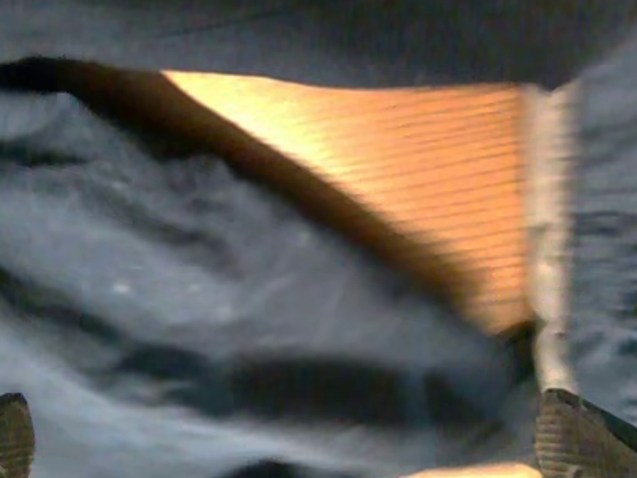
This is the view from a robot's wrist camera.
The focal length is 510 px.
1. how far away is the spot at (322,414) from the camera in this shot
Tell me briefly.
Depth: 24.1 cm.
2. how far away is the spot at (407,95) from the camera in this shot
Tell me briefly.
Depth: 19.3 cm.
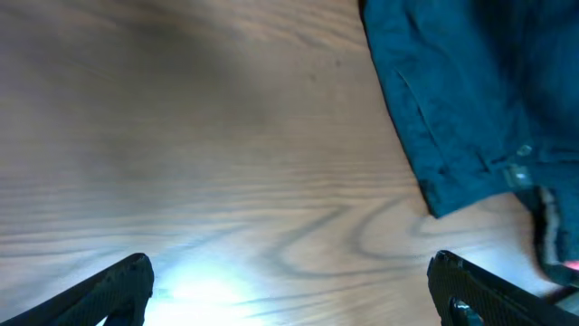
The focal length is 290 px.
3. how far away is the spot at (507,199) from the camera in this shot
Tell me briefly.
Depth: 45.5 cm.
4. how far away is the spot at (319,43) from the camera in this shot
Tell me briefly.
Depth: 32.8 cm.
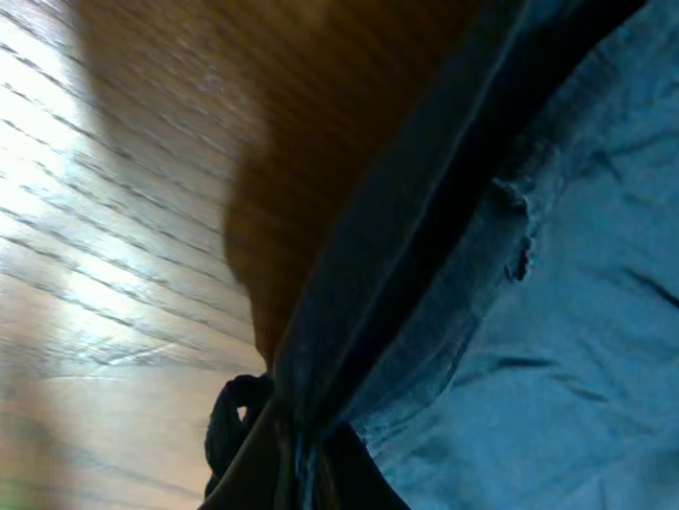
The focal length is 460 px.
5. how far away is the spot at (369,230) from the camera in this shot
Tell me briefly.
Depth: 13.0 cm.
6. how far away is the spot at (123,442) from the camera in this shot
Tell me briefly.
Depth: 15.4 cm.
